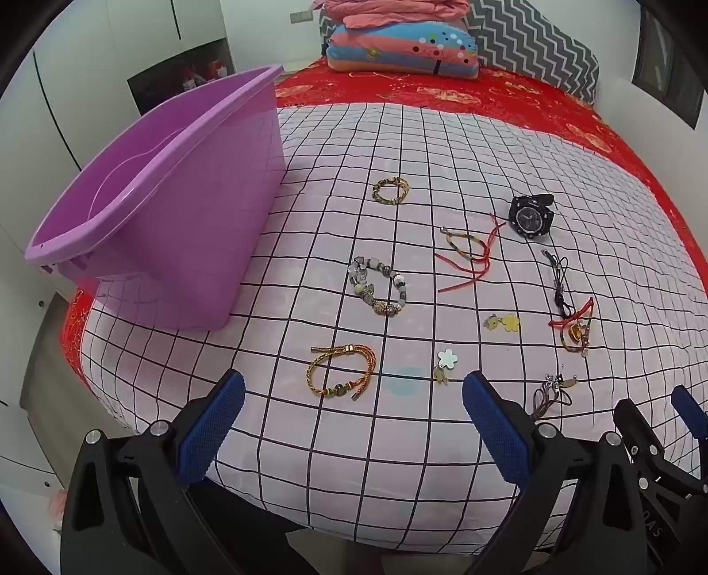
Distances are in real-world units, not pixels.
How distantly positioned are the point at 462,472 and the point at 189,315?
0.286 meters

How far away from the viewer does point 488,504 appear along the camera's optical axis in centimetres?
16.1

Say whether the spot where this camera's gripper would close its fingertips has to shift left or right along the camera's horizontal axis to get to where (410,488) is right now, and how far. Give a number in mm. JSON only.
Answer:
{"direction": "right", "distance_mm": 46}

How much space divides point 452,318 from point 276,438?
0.201 m

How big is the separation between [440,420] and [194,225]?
0.258 metres

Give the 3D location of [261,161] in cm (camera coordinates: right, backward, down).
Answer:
(-11.6, -29.4, -16.7)

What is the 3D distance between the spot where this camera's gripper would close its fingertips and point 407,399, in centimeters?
11.5

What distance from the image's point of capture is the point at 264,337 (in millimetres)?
254

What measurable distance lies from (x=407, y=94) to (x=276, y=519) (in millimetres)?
982

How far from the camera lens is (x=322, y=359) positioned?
242mm

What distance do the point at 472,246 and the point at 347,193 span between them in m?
0.185

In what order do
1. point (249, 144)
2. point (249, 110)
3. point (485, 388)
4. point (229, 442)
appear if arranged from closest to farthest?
1. point (485, 388)
2. point (229, 442)
3. point (249, 110)
4. point (249, 144)

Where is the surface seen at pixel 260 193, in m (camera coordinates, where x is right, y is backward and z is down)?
(-0.119, -0.311, -0.129)

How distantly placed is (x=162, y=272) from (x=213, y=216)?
7.2 centimetres

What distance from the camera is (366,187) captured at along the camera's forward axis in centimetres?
37.2

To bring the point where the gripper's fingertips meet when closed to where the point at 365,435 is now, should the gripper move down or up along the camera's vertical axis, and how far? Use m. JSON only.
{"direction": "down", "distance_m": 0.081}

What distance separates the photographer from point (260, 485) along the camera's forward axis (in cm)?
19.0

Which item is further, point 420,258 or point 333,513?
point 420,258

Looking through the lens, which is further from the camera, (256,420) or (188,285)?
(256,420)

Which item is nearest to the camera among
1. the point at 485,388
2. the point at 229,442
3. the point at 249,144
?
the point at 485,388

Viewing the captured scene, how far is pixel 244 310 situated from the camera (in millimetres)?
273

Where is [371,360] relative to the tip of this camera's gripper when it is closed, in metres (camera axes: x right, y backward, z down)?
(0.015, -0.111, 0.024)

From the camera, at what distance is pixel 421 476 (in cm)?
18.3

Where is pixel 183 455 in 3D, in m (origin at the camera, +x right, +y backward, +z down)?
(-0.048, -0.055, 0.045)

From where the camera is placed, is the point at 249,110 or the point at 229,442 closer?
the point at 229,442

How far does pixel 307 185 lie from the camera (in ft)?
1.250

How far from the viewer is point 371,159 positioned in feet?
1.350
